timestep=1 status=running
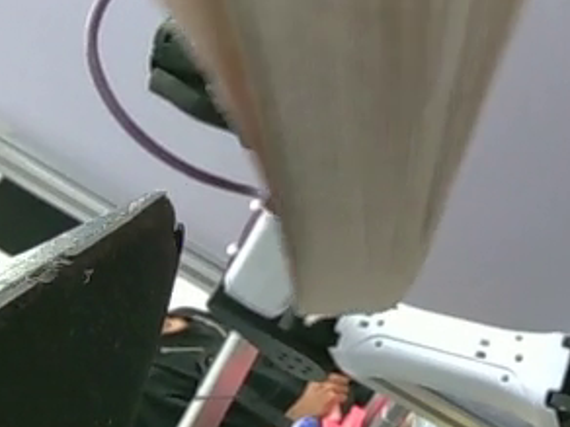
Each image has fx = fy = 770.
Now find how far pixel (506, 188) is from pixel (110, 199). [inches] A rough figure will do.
17 inches
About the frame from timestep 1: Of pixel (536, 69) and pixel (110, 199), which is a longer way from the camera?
pixel (110, 199)
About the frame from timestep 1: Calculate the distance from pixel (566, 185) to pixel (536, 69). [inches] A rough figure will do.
5 inches
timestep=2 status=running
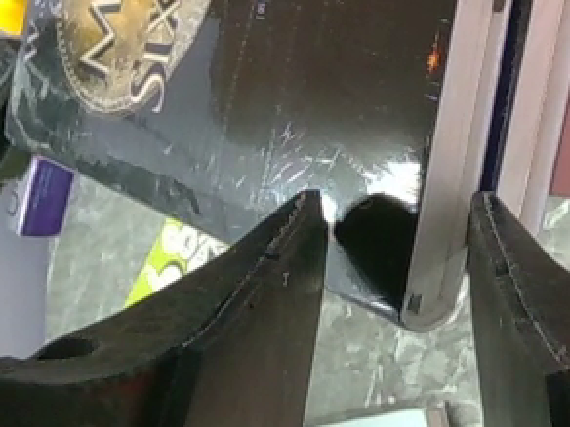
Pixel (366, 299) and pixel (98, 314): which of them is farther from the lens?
pixel (98, 314)
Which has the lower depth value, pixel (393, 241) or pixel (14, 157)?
pixel (393, 241)
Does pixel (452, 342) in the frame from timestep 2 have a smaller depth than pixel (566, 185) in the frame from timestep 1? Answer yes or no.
yes
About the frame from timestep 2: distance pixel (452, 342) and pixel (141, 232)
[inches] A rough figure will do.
14 inches
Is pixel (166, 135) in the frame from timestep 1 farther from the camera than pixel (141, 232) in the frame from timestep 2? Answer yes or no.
yes
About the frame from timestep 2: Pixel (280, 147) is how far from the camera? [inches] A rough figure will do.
7 inches
